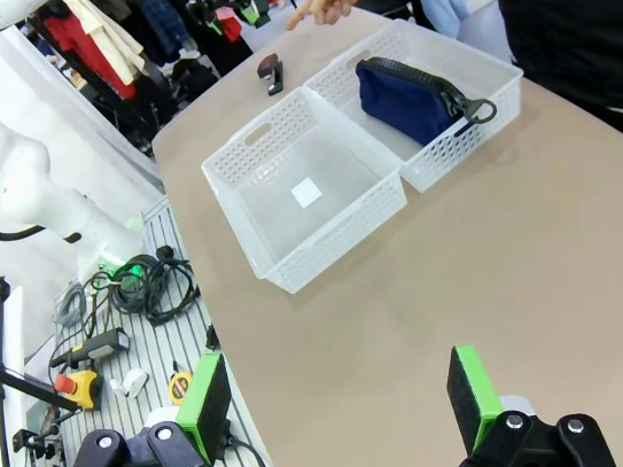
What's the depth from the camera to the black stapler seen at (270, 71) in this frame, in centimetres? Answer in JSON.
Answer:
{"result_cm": 82.3}
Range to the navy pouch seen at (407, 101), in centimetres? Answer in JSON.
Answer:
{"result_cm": 55.0}
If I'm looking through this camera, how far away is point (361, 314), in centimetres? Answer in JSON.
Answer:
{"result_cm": 47.6}
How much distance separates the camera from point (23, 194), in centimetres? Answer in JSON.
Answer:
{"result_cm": 71.3}
